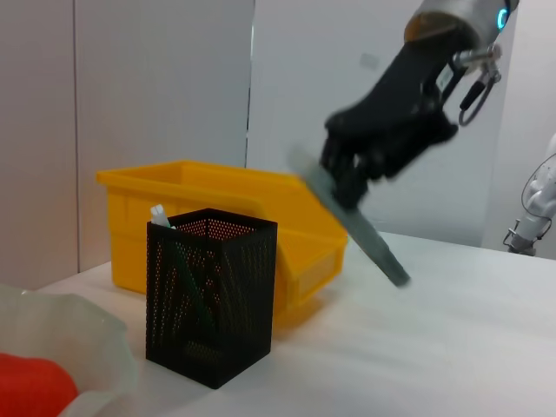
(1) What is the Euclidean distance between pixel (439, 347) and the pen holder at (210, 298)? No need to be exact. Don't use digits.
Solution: two hundred seventeen millimetres
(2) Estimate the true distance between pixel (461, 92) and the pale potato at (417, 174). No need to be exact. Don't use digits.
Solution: not found
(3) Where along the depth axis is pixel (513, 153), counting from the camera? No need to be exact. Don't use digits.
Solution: two thousand one hundred sixty-one millimetres
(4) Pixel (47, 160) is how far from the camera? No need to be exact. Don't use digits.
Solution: five hundred fifteen millimetres
